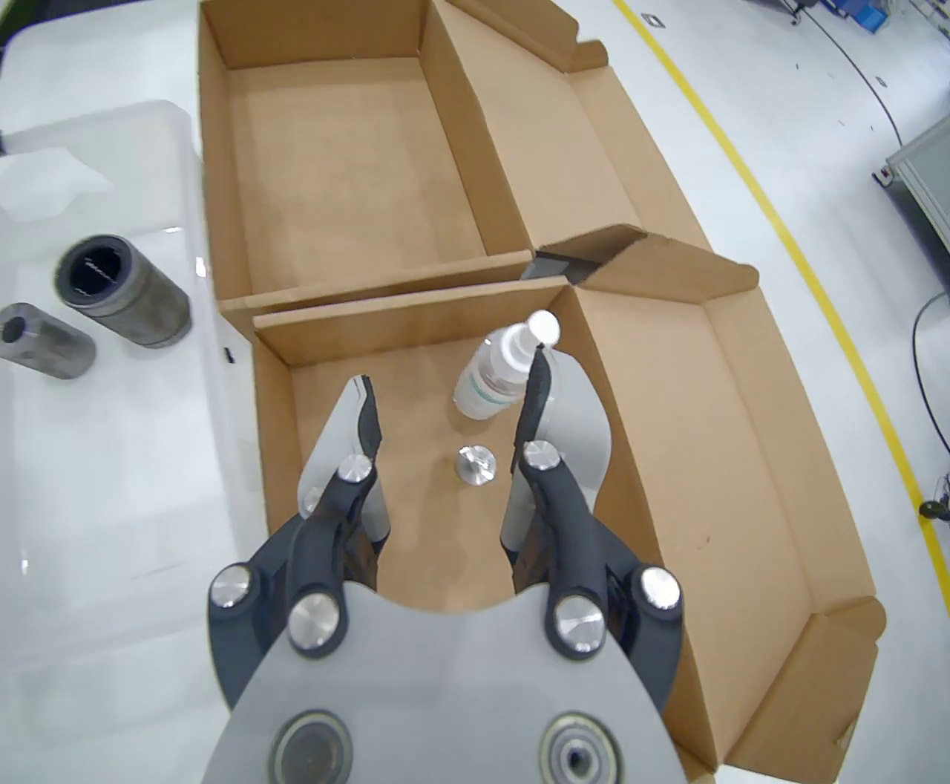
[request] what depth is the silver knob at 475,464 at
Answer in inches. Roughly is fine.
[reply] Around 9in.
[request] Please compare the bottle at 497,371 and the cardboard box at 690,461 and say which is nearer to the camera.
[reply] The bottle.
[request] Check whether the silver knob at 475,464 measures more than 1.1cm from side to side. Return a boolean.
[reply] True
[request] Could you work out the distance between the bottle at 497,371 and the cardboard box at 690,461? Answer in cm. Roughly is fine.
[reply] Around 18cm.
